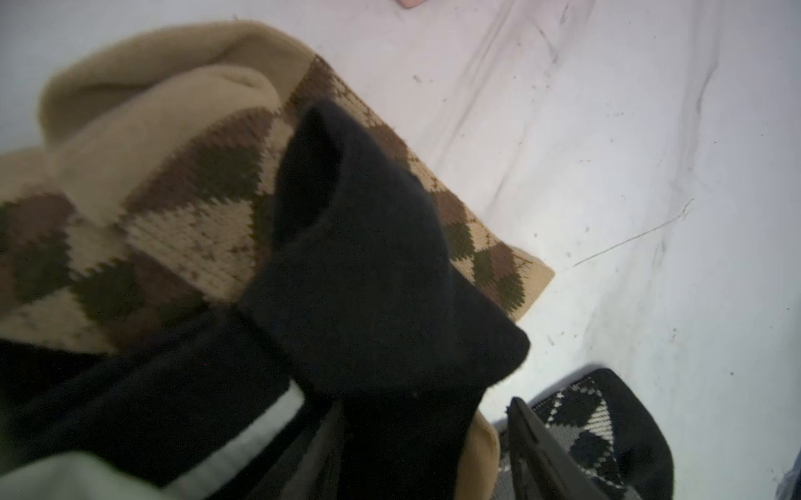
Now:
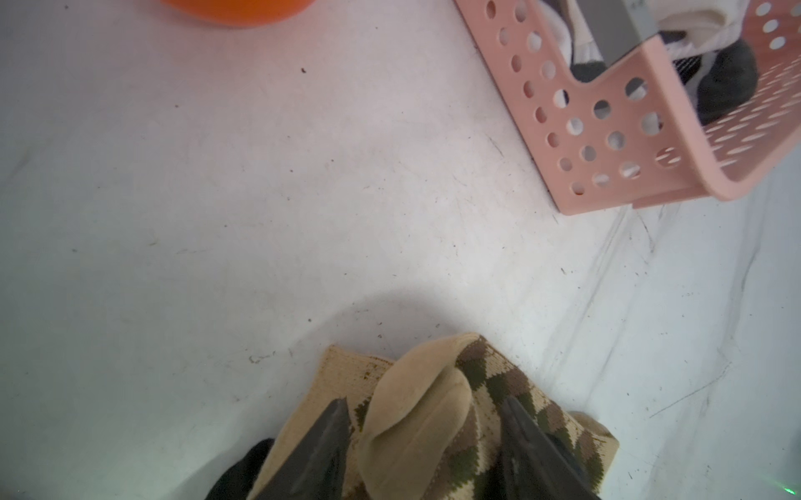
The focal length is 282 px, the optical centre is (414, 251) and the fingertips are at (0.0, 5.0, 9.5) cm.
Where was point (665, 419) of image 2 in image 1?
[598, 268]
